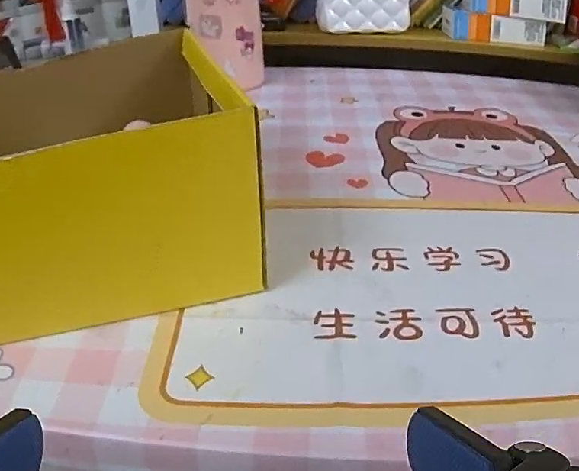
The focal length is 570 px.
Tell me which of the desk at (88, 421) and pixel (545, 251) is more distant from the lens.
Pixel (545, 251).
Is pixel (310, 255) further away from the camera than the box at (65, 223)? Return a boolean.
True
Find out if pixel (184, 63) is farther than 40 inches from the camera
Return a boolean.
False
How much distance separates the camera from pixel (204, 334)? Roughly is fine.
31 centimeters.
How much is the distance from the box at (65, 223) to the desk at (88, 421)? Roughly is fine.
10 centimeters.
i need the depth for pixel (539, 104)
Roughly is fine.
64 centimeters.
